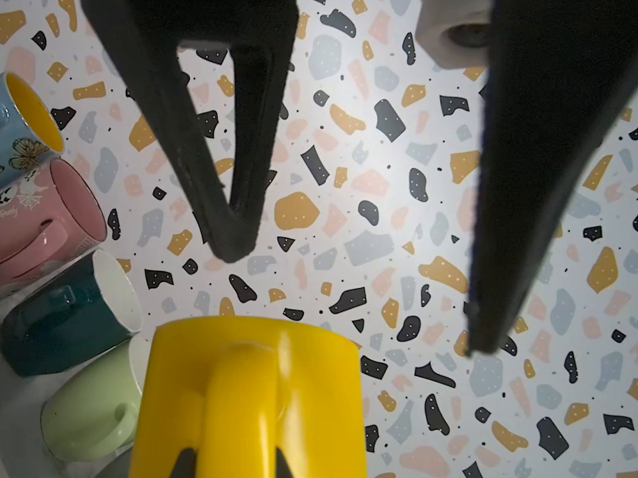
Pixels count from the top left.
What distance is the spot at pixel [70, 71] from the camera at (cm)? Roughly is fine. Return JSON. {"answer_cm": 53}
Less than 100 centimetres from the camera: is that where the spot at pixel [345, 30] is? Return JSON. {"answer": true}
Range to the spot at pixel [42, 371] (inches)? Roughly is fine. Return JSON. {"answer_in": 12}
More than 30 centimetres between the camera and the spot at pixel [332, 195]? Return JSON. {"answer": true}
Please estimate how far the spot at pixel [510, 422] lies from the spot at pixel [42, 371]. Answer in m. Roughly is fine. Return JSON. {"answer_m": 0.65}
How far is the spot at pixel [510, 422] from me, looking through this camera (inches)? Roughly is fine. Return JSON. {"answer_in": 27}
